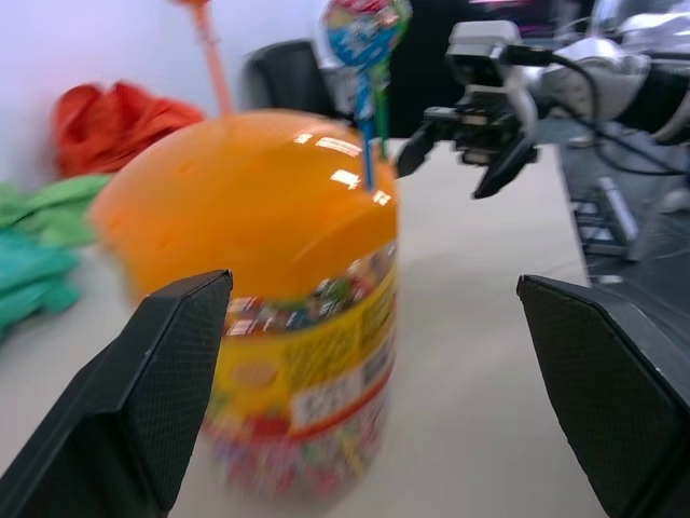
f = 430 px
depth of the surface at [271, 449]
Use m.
0.22
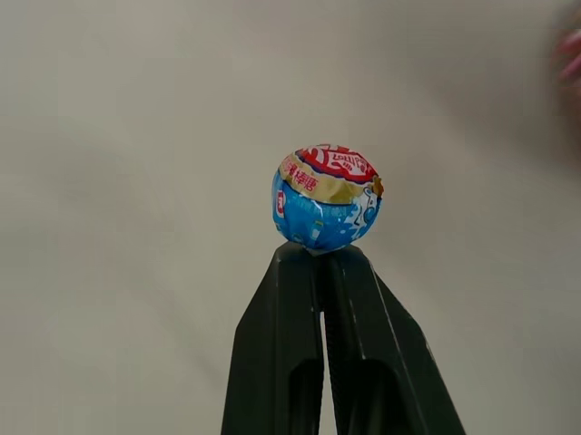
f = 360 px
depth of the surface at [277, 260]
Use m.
0.08
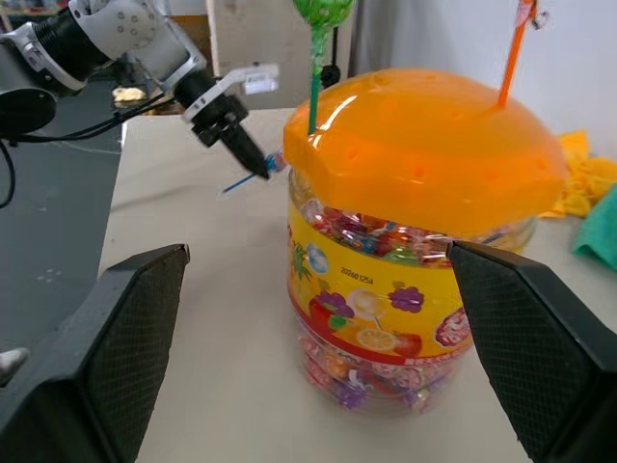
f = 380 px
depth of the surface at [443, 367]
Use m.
0.23
